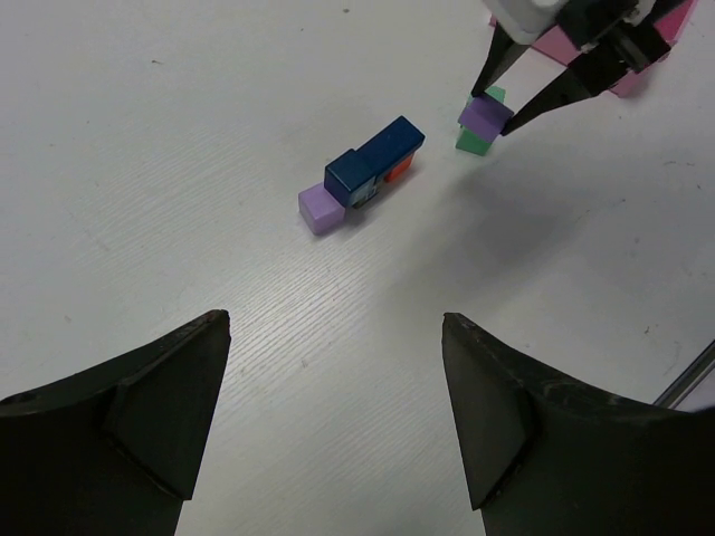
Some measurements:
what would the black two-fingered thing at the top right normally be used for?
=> it's a robot gripper, used for grabbing and moving objects.
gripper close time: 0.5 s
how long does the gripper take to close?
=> 0.5 seconds
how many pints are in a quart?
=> 2 pints
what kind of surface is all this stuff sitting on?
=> it's a plain, whitish flat surface with a few small marks on it.
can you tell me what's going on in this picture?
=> a robot gripper at the top right is holding a purple block by a green one, while a few other colored blocks sit nearby and another pair of dark gripper fingers shows at the bottom.
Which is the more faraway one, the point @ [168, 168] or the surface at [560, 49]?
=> The surface at [560, 49].
